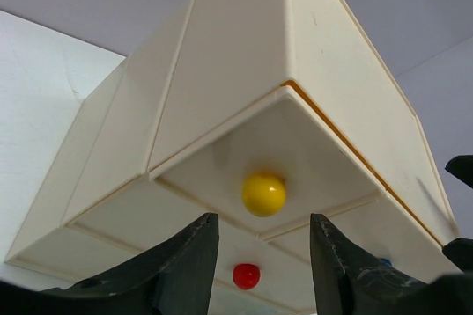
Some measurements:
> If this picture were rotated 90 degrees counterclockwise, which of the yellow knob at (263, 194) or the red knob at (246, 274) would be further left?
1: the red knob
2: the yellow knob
2
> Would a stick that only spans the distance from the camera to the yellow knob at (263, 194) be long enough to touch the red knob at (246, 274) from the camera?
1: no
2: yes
1
